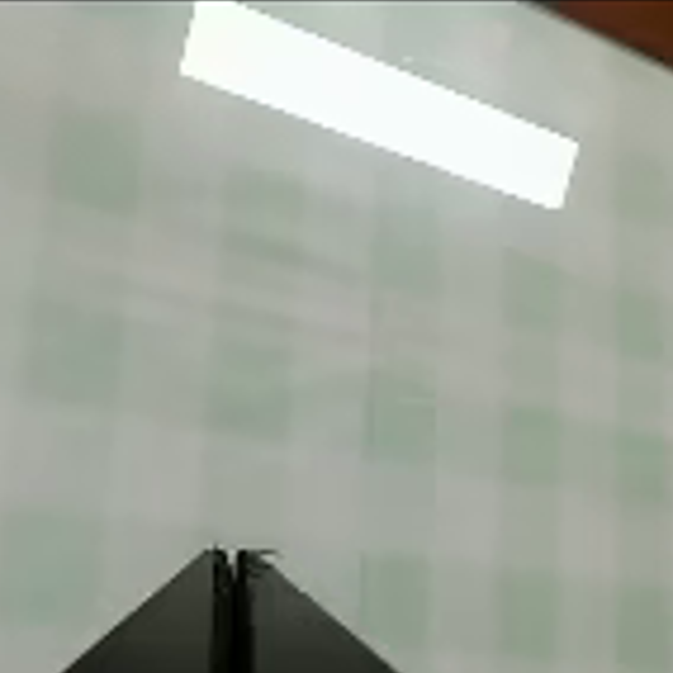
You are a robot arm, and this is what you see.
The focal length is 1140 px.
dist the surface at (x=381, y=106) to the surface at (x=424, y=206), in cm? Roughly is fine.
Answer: about 5 centimetres
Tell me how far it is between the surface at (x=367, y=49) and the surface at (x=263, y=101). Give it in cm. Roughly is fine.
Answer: about 7 centimetres
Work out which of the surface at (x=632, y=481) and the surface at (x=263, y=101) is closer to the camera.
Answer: the surface at (x=263, y=101)
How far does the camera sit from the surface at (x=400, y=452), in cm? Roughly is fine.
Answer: about 50 centimetres
